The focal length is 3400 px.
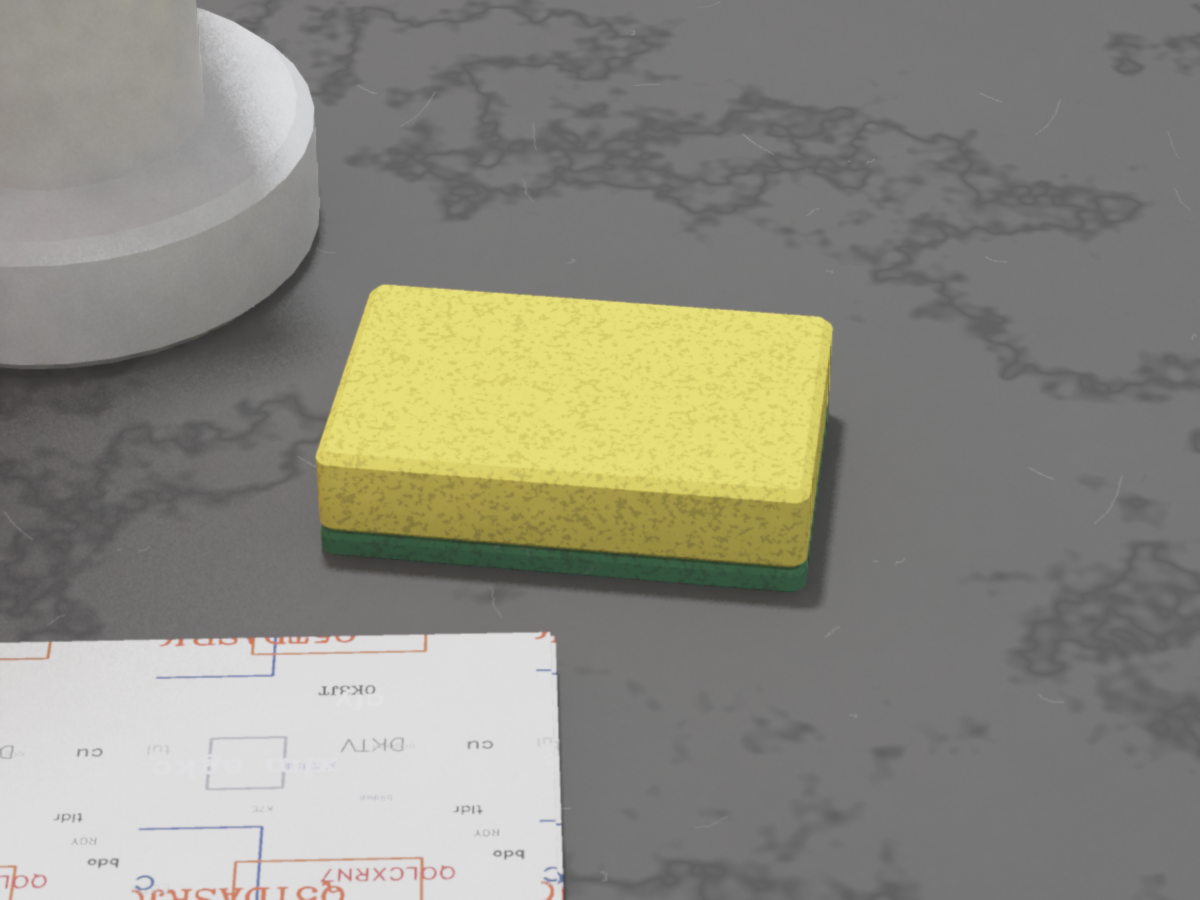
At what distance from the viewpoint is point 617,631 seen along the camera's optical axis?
0.711 metres

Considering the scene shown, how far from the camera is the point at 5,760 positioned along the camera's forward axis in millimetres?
664

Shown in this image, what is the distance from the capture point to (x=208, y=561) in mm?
730

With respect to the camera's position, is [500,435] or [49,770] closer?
[49,770]

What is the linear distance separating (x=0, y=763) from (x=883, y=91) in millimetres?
333

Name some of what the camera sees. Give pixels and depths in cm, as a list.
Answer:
- sponge [578, 438]: 72.1 cm

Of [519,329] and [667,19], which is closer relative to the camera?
[519,329]

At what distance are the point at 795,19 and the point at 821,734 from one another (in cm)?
29.1

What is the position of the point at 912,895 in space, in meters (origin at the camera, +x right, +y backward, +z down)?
(0.059, -0.648, 0.085)

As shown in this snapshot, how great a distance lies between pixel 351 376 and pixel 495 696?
94 millimetres

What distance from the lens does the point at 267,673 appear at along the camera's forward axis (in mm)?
685

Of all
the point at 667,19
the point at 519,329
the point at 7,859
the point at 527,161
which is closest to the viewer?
the point at 7,859

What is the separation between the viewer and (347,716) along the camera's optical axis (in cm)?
67.5

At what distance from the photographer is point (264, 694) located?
2.231 feet

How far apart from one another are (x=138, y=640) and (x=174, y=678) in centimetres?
1.5

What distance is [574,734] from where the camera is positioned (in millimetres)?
685

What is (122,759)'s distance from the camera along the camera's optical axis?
0.664 m

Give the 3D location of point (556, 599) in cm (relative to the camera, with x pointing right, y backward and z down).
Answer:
(-0.9, -71.9, 3.2)
